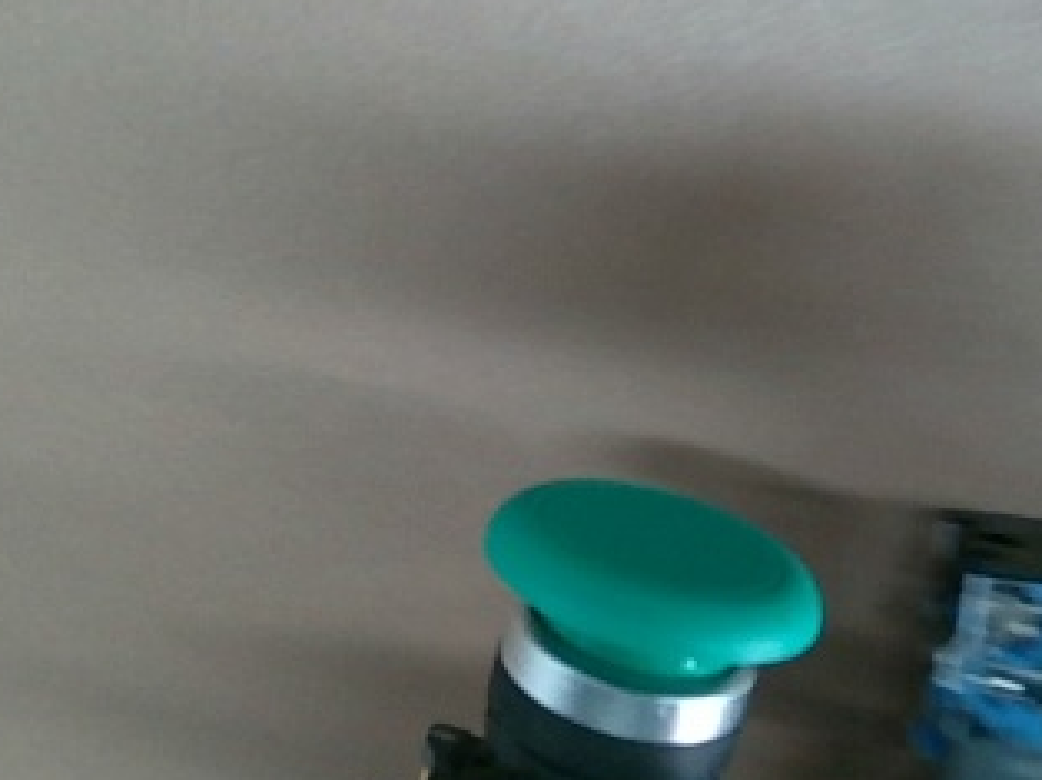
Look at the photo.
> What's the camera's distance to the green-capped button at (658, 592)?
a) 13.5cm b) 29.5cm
a
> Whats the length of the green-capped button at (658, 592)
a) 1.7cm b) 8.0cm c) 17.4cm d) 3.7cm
d
